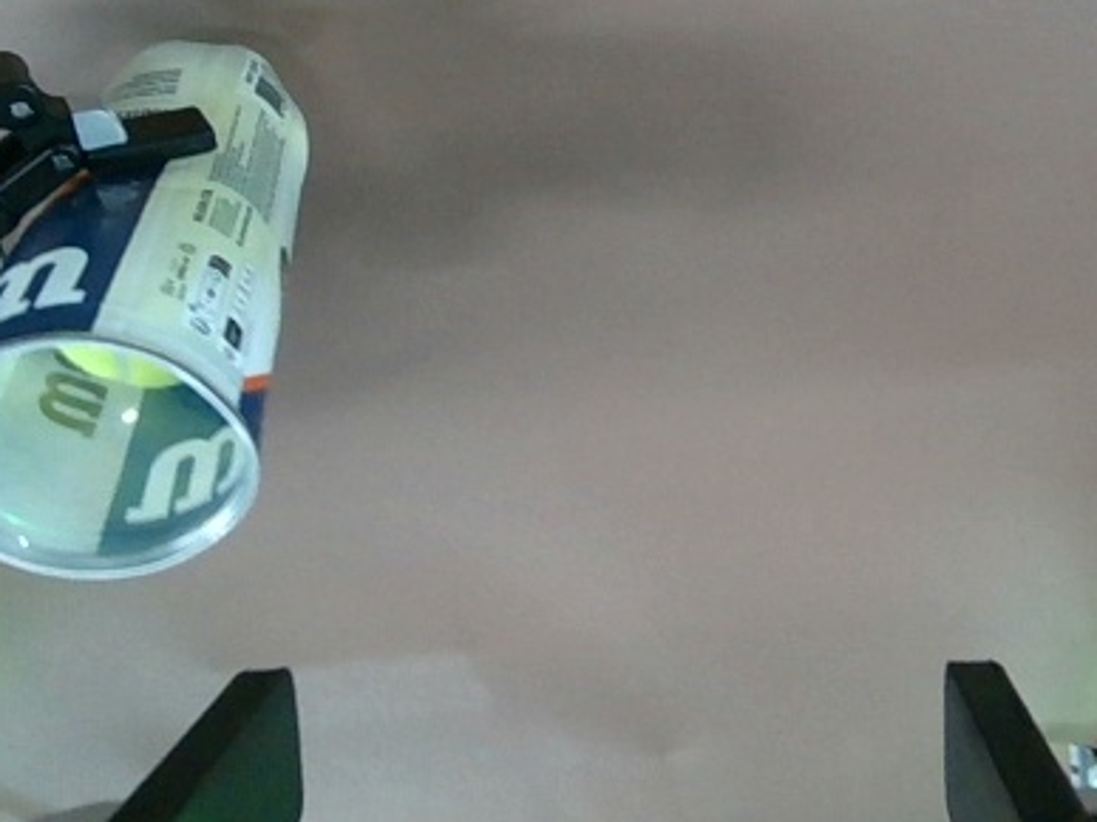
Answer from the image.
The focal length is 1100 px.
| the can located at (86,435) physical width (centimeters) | 8 |
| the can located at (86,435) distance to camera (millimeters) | 334 |
